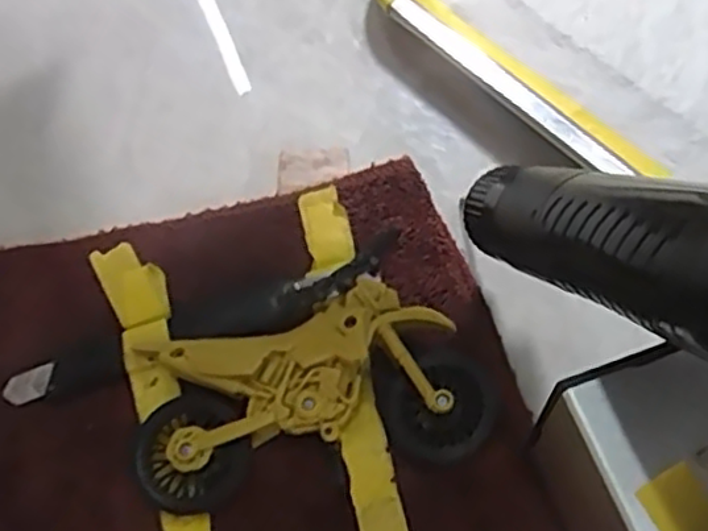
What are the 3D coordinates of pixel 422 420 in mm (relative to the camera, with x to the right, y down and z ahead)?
(24, 53, 271)

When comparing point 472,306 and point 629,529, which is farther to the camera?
point 472,306

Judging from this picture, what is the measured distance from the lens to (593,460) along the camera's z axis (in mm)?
197

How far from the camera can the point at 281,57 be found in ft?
1.19

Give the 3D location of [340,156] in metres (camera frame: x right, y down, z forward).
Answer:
(-0.005, -0.046, 0.338)

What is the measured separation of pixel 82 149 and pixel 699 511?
0.27 metres

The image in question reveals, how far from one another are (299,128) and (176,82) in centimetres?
5.9

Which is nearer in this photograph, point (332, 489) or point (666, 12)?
point (332, 489)

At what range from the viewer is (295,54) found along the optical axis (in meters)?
0.36

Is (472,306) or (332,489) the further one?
(472,306)

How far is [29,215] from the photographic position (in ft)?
1.06

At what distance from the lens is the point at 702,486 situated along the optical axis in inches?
7.38

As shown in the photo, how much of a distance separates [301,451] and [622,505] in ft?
0.38

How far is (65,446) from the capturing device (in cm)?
27.8

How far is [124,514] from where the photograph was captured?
267mm

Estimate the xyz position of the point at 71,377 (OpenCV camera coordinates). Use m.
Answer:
(-0.098, 0.039, 0.285)

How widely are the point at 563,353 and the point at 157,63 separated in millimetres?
217

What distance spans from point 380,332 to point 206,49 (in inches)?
6.76

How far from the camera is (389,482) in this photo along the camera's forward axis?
0.27 meters

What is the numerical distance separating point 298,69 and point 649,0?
0.17 m

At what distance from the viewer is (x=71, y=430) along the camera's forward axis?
280 millimetres

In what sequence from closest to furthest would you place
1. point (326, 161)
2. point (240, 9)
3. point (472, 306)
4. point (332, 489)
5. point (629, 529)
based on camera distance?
1. point (629, 529)
2. point (332, 489)
3. point (472, 306)
4. point (326, 161)
5. point (240, 9)

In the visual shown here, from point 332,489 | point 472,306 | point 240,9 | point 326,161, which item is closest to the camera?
point 332,489
